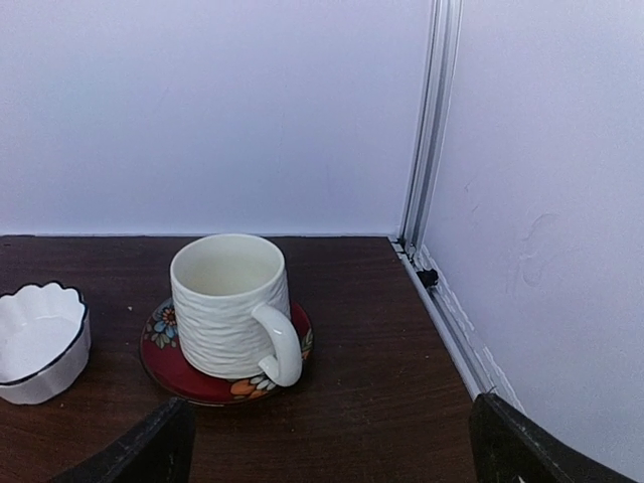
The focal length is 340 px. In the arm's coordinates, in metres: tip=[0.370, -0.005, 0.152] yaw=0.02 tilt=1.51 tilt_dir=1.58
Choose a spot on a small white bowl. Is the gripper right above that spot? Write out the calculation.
Small white bowl: pixel (45, 342)
Where the gripper would land: below the image
Gap right in the image ≈ -0.273 m
Gap up in the image ≈ 0.115 m
Image right, in the arm's axes = (cos(yaw), sin(yaw)) = (cos(0.02), sin(0.02)) = (1.000, 0.020)
Image up, in the arm's axes = (-sin(yaw), cos(yaw)) = (-0.020, 1.000)
Move = gap right * image right + gap up * image up = -0.273 * (1.000, 0.020) + 0.115 * (-0.020, 1.000) = (-0.275, 0.110) m
Goal = tip + move = (0.370, -0.005) + (-0.275, 0.110) = (0.095, 0.105) m
Distance to move = sqrt((-0.275)^2 + 0.110^2) = 0.296 m
Lined up (within 0.02 m)? 0.296 >= 0.02, so no
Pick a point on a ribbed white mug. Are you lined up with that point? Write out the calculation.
Ribbed white mug: pixel (237, 334)
Where the gripper would land: below the image
Gap right in the image ≈ -0.063 m
Gap up in the image ≈ 0.120 m
Image right, in the arm's axes = (cos(yaw), sin(yaw)) = (cos(0.02), sin(0.02)) = (1.000, 0.020)
Image up, in the arm's axes = (-sin(yaw), cos(yaw)) = (-0.020, 1.000)
Move = gap right * image right + gap up * image up = -0.063 * (1.000, 0.020) + 0.120 * (-0.020, 1.000) = (-0.065, 0.119) m
Goal = tip + move = (0.370, -0.005) + (-0.065, 0.119) = (0.305, 0.114) m
Distance to move = sqrt((-0.065)^2 + 0.119^2) = 0.136 m
Lined up (within 0.02 m)? 0.136 >= 0.02, so no
